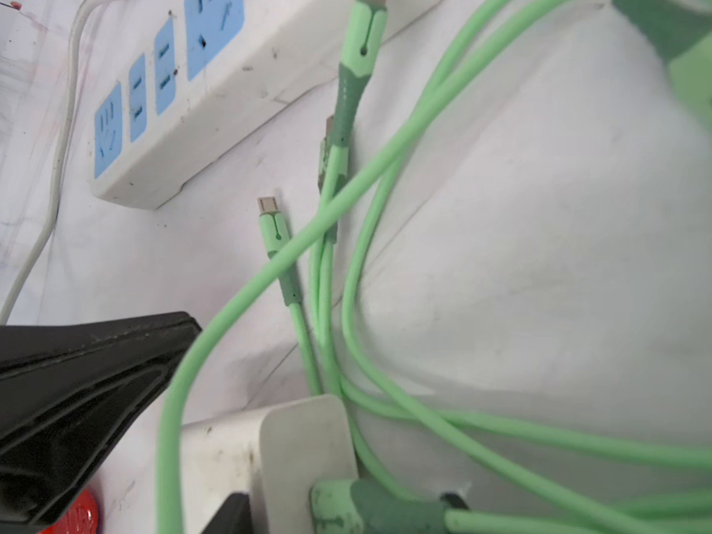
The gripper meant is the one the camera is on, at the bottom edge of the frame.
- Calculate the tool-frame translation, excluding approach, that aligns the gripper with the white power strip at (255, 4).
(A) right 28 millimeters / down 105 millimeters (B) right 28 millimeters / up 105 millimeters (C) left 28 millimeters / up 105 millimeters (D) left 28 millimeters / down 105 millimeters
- C
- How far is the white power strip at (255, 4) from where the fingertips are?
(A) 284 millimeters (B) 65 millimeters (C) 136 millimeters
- C
